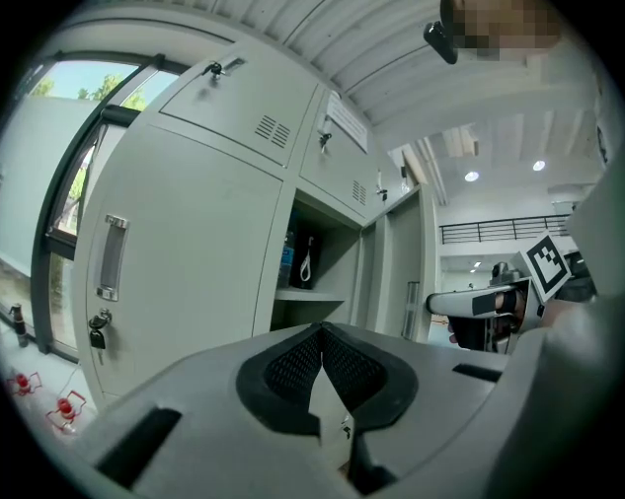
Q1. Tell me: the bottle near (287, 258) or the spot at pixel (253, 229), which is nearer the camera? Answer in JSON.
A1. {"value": "spot at pixel (253, 229)"}

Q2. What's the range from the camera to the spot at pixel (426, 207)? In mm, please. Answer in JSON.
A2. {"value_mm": 186}

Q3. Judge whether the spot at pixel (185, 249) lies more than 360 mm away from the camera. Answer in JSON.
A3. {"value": false}

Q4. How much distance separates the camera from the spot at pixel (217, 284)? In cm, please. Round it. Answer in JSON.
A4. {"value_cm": 19}

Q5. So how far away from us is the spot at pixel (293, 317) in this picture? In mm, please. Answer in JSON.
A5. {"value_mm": 617}

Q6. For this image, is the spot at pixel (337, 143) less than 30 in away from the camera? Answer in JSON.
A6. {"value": true}

